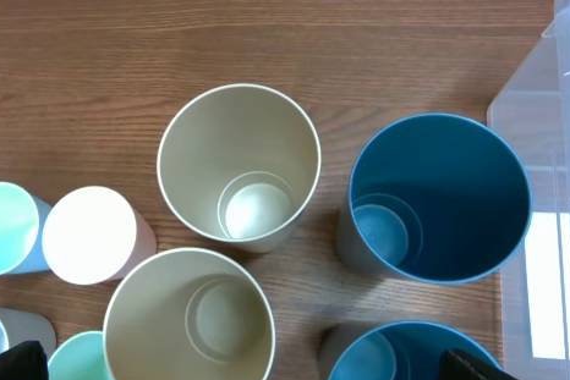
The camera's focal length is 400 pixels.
fingertip approach offset of the cup at pixel (239, 159):
24.4 centimetres
